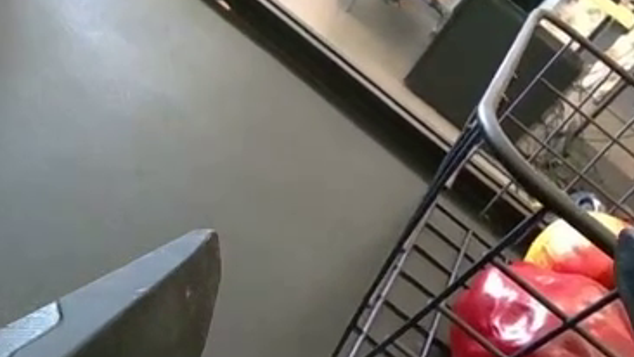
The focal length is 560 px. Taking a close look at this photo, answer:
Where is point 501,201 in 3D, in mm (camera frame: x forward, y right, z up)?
(363, 122, -15)

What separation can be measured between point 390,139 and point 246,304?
0.184 metres

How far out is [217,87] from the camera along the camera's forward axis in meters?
0.316

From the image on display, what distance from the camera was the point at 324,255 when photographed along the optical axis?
264mm

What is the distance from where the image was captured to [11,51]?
257 millimetres

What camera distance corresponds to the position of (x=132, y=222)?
22.4 centimetres

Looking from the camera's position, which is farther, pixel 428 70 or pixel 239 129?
pixel 428 70

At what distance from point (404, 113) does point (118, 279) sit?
0.306 m

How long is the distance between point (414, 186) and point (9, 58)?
22.0 centimetres

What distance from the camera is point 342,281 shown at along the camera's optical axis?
0.257m

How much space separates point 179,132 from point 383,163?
12.9 cm

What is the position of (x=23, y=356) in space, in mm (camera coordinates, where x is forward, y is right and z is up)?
(66, -32, -19)

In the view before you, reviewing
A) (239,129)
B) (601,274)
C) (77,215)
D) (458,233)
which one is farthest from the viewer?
(458,233)

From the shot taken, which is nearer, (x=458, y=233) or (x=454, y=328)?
(x=454, y=328)

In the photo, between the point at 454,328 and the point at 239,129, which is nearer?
the point at 454,328

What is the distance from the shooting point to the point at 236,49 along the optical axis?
35.7 centimetres

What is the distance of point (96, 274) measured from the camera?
0.658 ft

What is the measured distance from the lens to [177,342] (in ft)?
0.303

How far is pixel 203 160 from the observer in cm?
26.9

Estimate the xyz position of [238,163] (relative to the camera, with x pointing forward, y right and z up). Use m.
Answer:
(0.279, -0.037, 0.007)

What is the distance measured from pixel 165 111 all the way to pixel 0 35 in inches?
2.97

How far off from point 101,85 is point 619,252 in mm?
236

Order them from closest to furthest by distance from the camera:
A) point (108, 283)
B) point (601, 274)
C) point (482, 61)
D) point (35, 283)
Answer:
point (108, 283) → point (35, 283) → point (601, 274) → point (482, 61)
